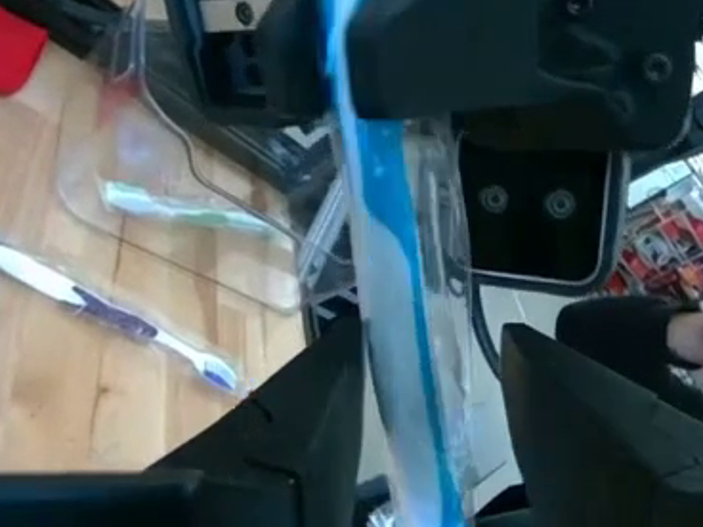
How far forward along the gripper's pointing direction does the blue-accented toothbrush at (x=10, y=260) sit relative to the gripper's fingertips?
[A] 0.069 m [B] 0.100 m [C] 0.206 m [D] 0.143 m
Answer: C
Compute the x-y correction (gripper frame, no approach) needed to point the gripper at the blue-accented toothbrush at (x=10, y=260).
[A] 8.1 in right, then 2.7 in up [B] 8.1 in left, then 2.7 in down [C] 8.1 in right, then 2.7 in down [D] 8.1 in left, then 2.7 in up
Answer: B
